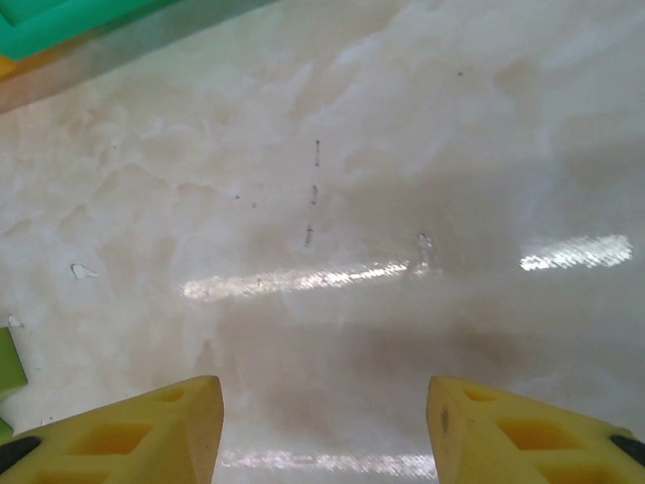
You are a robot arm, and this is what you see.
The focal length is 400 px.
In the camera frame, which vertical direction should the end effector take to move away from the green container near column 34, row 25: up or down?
Down.

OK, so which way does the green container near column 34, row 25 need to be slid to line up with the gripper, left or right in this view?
Right.

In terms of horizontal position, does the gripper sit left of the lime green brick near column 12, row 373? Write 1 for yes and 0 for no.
0

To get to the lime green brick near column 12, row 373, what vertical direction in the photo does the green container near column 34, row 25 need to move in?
Down.

